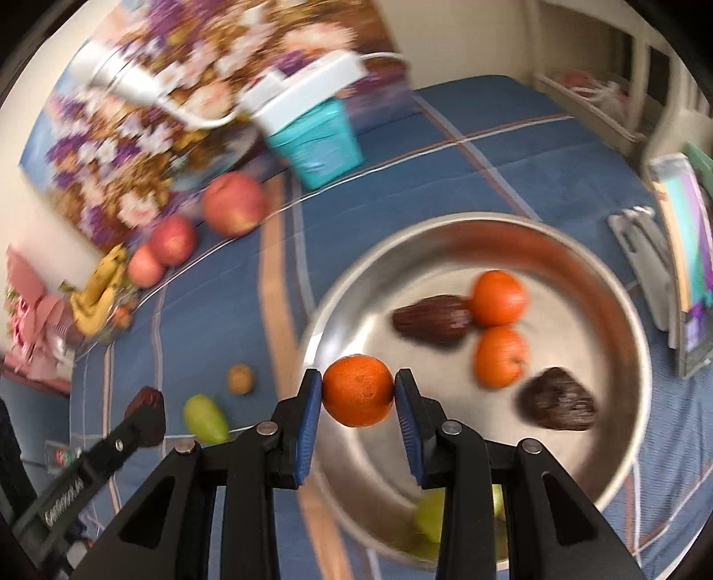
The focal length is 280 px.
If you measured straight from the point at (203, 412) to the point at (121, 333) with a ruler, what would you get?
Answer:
13.2in
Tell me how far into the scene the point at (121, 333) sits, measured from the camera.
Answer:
14.0in
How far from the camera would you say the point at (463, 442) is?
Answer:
2.7in
